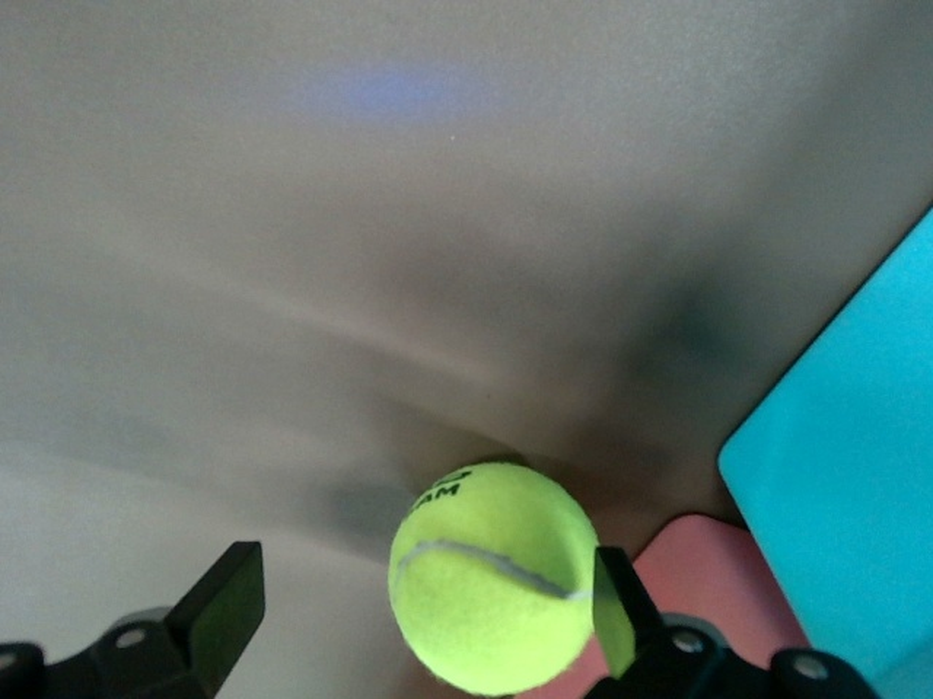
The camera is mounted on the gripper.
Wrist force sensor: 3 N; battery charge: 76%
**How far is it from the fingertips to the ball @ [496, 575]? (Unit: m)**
approx. 0.022 meters

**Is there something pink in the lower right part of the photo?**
Yes, a pink object is partly visible there.

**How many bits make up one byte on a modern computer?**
Eight

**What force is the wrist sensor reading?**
3 N

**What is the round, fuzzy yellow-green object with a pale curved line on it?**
A tennis ball

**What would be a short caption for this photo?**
Tennis ball near a robot gripper

